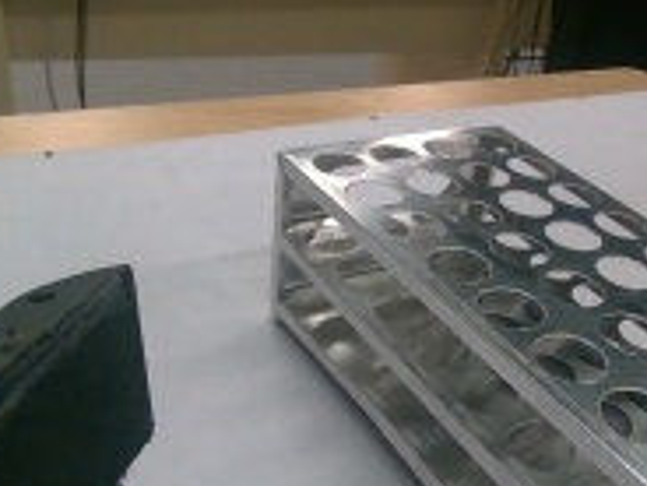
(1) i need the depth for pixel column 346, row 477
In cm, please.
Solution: 23.8 cm.
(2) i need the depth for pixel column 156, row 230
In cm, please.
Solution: 36.3 cm.
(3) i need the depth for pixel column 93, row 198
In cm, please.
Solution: 38.5 cm.
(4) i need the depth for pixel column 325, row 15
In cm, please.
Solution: 174.9 cm.
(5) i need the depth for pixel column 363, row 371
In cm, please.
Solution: 25.9 cm.
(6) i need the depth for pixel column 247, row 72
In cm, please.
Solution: 227.0 cm.
